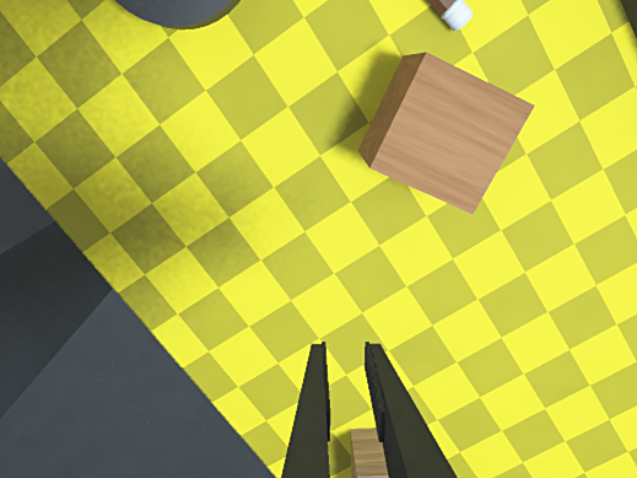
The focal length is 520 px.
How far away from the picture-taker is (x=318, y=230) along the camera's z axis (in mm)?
268

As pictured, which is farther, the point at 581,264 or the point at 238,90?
the point at 581,264

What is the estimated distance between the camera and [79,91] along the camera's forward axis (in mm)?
244

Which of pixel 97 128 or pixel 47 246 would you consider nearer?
pixel 97 128

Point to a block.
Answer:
(443, 130)

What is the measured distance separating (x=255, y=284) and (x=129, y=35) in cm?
13.4

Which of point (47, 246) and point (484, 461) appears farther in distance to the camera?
point (47, 246)

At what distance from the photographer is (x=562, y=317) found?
28.8 centimetres

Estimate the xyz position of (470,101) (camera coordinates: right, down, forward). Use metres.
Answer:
(0.058, -0.053, 0.205)

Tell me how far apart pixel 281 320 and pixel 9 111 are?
170 mm

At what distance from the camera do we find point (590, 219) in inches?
10.68

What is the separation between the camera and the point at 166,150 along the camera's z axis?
25.3cm

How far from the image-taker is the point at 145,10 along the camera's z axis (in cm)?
21.7

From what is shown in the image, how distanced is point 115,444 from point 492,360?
1020mm

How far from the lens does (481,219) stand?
26.9 centimetres

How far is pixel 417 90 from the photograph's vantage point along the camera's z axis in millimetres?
203

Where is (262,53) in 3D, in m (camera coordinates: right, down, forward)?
(-0.026, -0.085, 0.242)

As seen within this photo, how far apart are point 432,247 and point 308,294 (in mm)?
69
